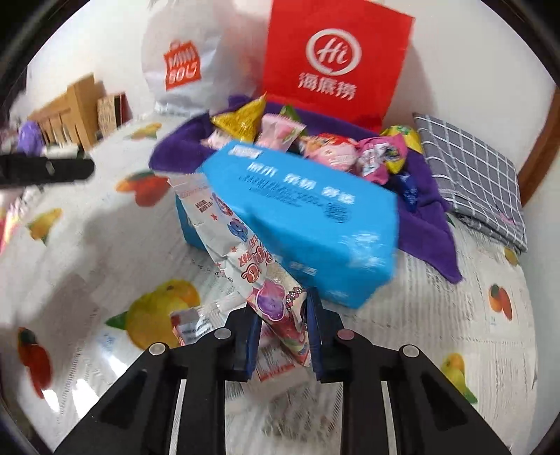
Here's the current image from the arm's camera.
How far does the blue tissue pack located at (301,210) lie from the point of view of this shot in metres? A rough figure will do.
roughly 0.13 m

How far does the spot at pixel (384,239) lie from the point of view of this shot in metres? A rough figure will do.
roughly 0.13 m

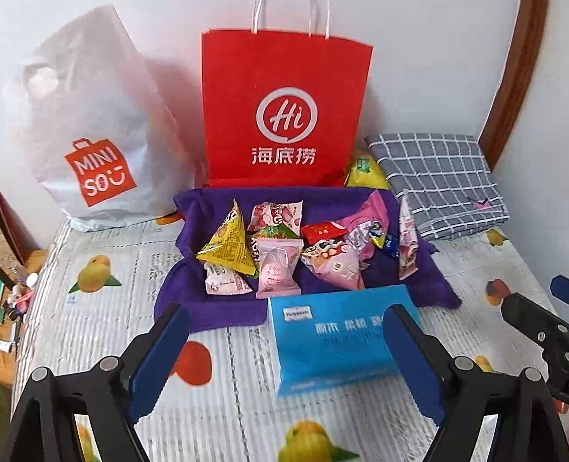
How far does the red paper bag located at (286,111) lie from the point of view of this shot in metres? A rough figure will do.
roughly 0.34 m

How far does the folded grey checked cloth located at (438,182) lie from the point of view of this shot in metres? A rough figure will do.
roughly 0.48 m

